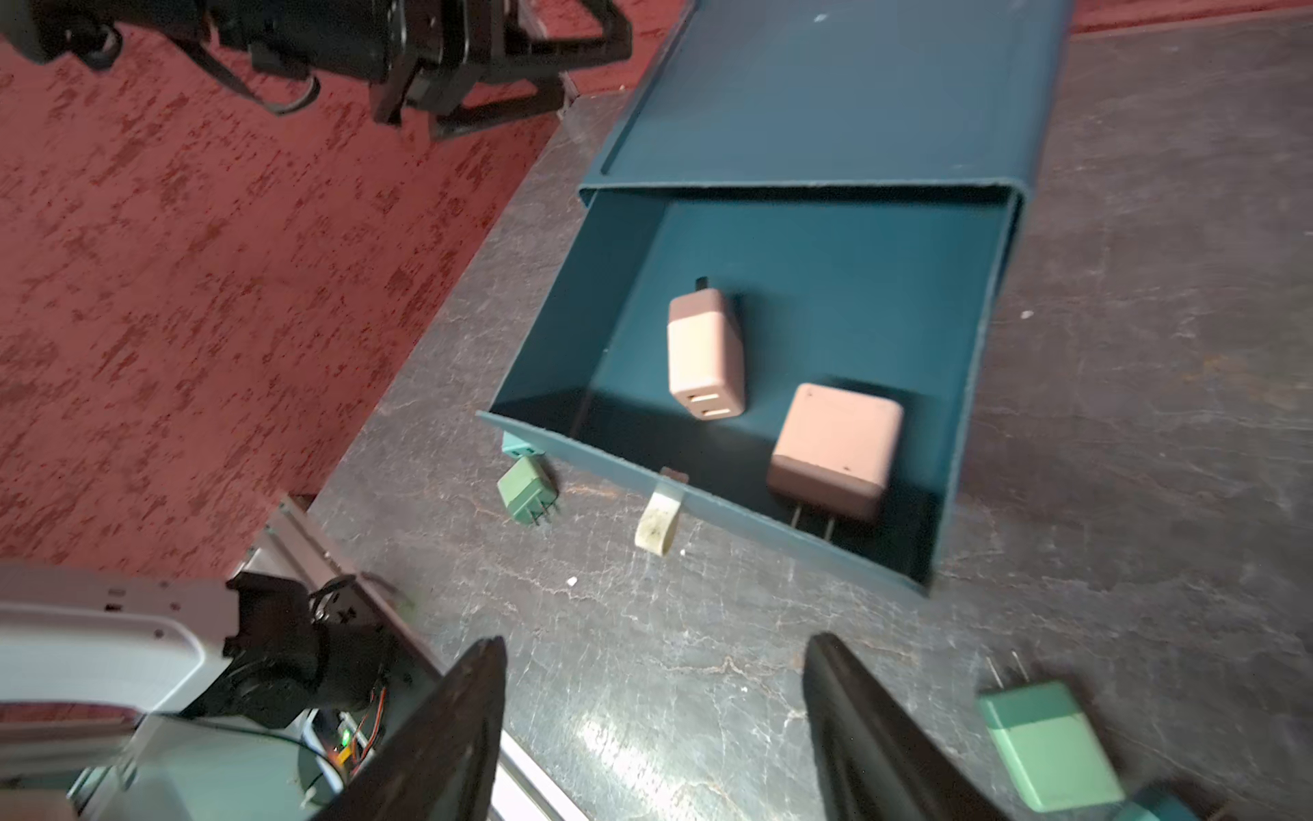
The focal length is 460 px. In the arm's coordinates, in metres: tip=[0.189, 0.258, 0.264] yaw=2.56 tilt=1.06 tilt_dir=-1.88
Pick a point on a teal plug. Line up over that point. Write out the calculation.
Teal plug: pixel (526, 491)
Where the gripper would land: (821, 690)
Offset right in the picture: about -0.228 m
Offset up in the picture: about 0.145 m
Picture right, in the arm's axes = (cos(yaw), sin(yaw)) = (cos(2.56), sin(2.56)) = (-0.836, 0.549)
Picture up, in the arm's axes = (-sin(yaw), cos(yaw)) = (-0.549, -0.836)
Move = offset right * picture right + offset up * picture up = -0.228 * (-0.836, 0.549) + 0.145 * (-0.549, -0.836) = (0.111, -0.246) m
Target = tip + move = (0.189, 0.258) + (0.111, -0.246) = (0.300, 0.012) m
Distance to move = sqrt(0.111^2 + (-0.246)^2) = 0.270 m
Lined up before moving (within 0.02 m)? 0.270 >= 0.02, so no
